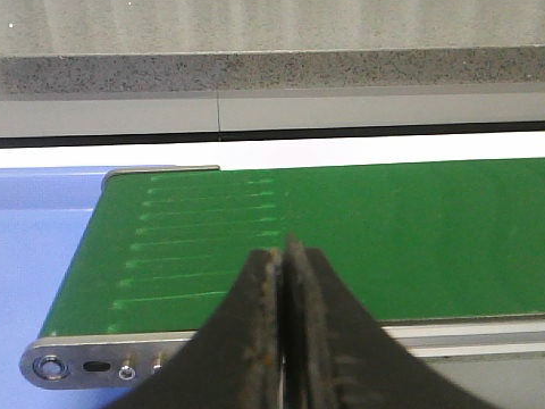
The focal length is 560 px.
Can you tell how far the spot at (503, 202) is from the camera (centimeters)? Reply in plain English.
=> Seen from the camera, the spot at (503, 202) lies at a depth of 34.7cm.
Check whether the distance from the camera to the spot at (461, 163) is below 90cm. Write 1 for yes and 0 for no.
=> 1
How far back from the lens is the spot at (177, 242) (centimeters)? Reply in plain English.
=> Along the camera's viewing axis, the spot at (177, 242) is 32.6cm out.
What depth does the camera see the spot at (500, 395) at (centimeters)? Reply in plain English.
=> The spot at (500, 395) has a depth from the camera of 30.7cm.
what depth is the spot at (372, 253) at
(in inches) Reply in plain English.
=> In this image, the depth of the spot at (372, 253) is roughly 12.2in.
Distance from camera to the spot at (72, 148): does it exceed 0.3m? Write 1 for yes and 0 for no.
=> 1
